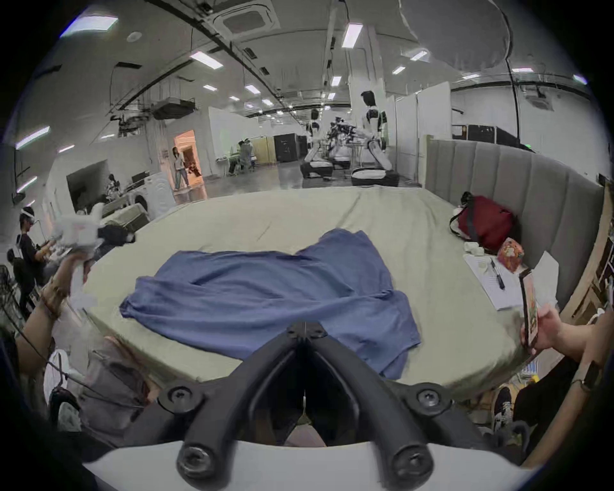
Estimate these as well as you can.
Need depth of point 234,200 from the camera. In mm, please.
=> 1086 millimeters, roughly.
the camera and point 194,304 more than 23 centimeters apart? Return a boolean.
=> true
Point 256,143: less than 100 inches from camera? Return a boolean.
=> false
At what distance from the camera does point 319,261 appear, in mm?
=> 416 millimeters from the camera.
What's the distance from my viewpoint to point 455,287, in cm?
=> 31.3 centimeters, roughly.
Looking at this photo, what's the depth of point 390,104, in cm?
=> Depth: 310.1 centimeters.
